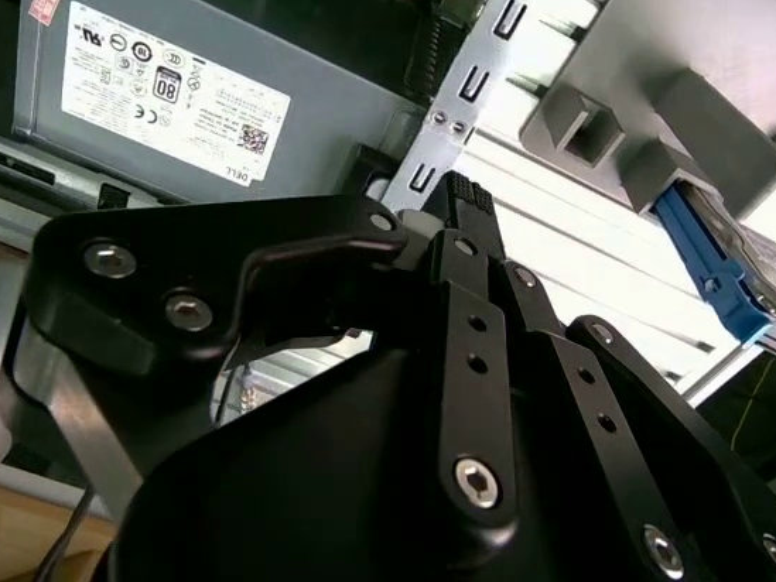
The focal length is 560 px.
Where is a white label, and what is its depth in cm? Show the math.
Position in the image: (136, 85)
Edge pixels: (66, 55), (275, 142)
Size in the image = √((275 - 66)² + (142 - 55)²) = 226 px
Physical size ≈ 7.7 cm
Depth = focal length × physical size / size in the image = 560 × 7.7 / 226 = 19.1 cm
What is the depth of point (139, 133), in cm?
20.9
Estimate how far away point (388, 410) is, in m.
0.08
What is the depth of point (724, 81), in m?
0.33
